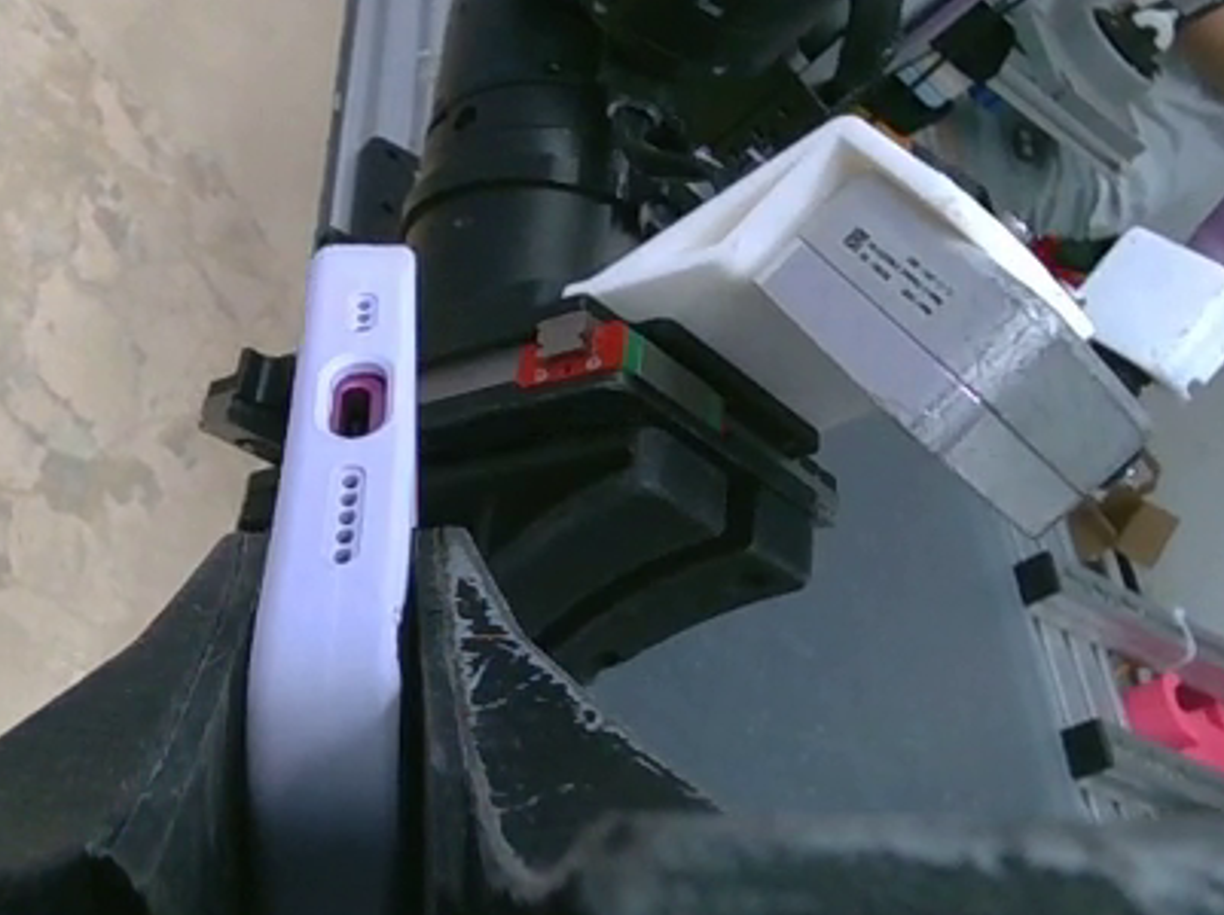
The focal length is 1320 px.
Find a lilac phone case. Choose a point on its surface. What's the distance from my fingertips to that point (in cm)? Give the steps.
Where the fingertips would meet: pixel (353, 555), depth: about 14.8 cm
Lilac phone case: pixel (337, 471), depth: about 11.3 cm
Ahead = object depth - fingertip depth = 11.3 - 14.8 = -3.5 cm
Right of the fingertips: about 0.0 cm
Down from the fingertips: about -1.3 cm
Distance = sqrt(ahead^2 + right^2 + down^2) = sqrt((-3.5)^2 + 0.0^2 + (-1.3)^2) = 3.7 cm
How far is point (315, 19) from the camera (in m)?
0.725
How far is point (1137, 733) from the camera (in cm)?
80.7
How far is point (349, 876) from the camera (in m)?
0.096
